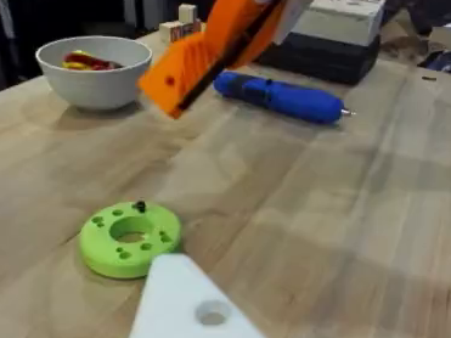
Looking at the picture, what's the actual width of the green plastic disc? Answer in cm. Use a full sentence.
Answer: The real width of the green plastic disc is roughly 8.6 cm.
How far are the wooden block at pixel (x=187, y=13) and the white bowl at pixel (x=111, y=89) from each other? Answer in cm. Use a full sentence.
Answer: Measured point to point, the wooden block at pixel (x=187, y=13) and the white bowl at pixel (x=111, y=89) are 41.5 cm apart.
